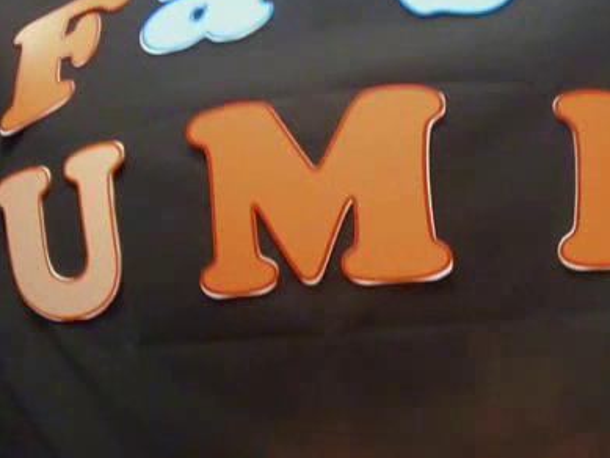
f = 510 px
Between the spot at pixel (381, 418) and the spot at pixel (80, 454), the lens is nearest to the spot at pixel (381, 418).
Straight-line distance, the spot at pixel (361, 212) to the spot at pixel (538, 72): 0.404 meters.
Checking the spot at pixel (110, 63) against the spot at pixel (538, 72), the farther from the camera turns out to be the spot at pixel (110, 63).
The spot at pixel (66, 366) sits 0.908 meters from the camera.
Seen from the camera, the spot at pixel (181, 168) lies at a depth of 0.859 meters.
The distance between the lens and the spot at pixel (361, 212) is 0.804 meters.
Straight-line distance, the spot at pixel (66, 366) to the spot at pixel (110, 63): 0.659 meters.
